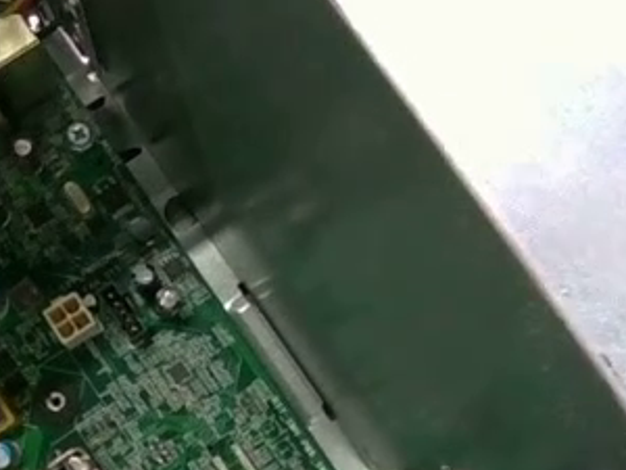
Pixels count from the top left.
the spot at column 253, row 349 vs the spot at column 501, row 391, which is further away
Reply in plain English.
Given the spot at column 253, row 349 and the spot at column 501, row 391, the farther one from the lens is the spot at column 253, row 349.
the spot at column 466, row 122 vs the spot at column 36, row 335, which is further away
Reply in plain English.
Given the spot at column 466, row 122 and the spot at column 36, row 335, the farther one from the lens is the spot at column 36, row 335.
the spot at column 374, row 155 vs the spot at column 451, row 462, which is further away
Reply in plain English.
Given the spot at column 374, row 155 and the spot at column 451, row 462, the farther one from the lens is the spot at column 451, row 462.
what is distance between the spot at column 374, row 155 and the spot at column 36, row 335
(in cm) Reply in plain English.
A straight line from the spot at column 374, row 155 to the spot at column 36, row 335 would be 14.0cm long.
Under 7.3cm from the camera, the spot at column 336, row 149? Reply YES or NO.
NO
